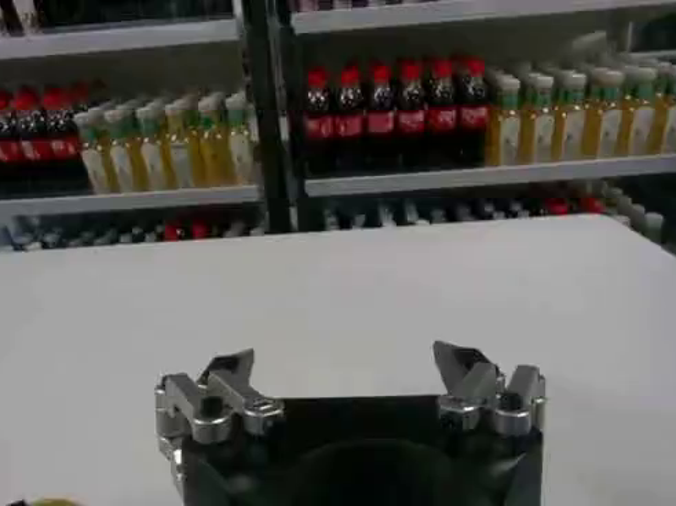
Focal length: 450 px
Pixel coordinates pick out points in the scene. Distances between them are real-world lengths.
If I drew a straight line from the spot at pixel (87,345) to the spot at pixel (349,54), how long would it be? Roughly 42.8 in
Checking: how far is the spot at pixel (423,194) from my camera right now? Roughly 50.4 in
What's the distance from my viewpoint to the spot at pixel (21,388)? Roughly 13.8 in
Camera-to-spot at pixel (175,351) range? Roughly 15.0 in
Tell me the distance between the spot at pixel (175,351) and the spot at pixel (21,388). Roughly 4.7 in
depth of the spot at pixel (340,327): Roughly 15.7 in
